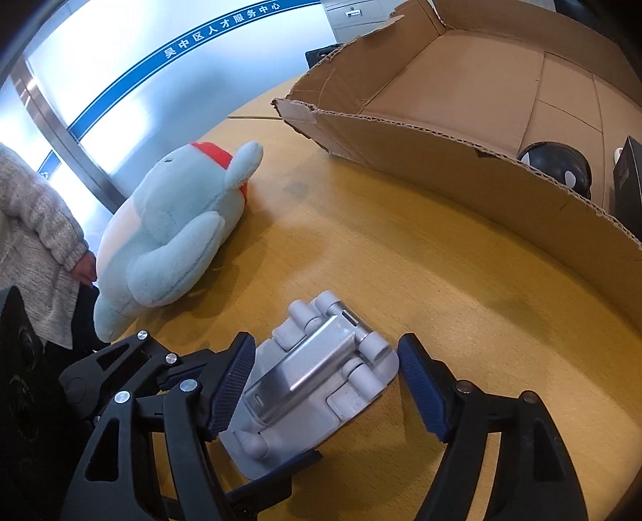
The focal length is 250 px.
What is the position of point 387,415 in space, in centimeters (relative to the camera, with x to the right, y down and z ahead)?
(3.4, 7.3, 10.8)

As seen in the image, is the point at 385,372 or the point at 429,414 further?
the point at 385,372

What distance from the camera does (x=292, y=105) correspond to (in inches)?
5.99

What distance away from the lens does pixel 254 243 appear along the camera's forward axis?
20.5 cm

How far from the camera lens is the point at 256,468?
10.2 cm

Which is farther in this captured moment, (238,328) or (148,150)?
(148,150)

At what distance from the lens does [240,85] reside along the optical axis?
40.97 inches

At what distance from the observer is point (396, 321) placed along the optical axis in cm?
13.3

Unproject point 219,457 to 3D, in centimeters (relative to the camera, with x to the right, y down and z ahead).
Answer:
(-6.6, 11.9, 11.7)

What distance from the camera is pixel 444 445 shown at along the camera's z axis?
0.293 ft

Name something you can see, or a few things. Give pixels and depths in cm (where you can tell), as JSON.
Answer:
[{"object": "wooden tabletop", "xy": [401, 273], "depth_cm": 14.7}, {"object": "shallow open cardboard box", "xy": [461, 160], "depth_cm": 9.7}, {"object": "pale blue plush toy", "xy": [176, 224], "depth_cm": 15.6}, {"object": "folded phone stand", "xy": [313, 384], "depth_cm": 11.4}, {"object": "black carton", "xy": [629, 180]}]

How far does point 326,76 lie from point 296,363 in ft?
0.817

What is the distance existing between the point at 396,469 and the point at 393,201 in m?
0.177

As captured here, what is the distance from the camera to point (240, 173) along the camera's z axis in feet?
0.531

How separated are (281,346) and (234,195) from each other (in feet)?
0.383

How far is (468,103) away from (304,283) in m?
0.225

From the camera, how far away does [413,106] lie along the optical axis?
0.194 m

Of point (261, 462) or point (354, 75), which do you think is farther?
point (354, 75)
